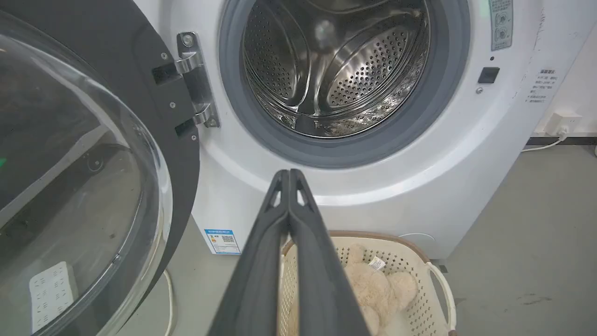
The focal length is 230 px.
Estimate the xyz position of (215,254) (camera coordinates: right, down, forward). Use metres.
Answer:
(-0.217, 0.248, 0.609)

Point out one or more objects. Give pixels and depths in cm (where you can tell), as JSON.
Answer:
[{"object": "white power strip", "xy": [51, 294], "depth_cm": 23.6}, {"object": "round door", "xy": [70, 163], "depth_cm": 21.7}, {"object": "basket", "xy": [434, 280]}, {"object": "washing machine", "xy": [467, 177], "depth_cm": 39.0}, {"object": "cream-beige plush laundry", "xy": [378, 290], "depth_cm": 42.4}]

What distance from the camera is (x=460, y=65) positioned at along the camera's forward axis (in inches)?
11.69

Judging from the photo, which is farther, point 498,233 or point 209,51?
point 498,233

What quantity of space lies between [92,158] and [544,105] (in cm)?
57.4

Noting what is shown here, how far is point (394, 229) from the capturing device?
0.491 m

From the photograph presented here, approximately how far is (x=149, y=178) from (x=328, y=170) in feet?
0.937

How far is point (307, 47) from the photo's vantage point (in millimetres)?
638

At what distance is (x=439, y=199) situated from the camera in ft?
1.401

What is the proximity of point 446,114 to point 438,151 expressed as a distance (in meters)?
0.070

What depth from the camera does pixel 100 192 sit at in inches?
10.14

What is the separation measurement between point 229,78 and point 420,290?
53.3cm

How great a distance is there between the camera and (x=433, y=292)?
1.343 feet

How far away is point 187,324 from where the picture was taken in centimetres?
50.6

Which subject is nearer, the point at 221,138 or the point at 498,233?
the point at 221,138

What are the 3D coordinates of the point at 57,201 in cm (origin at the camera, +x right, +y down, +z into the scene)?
(-25.0, 4.1, 22.7)

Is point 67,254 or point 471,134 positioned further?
point 471,134

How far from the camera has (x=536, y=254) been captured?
0.580 metres
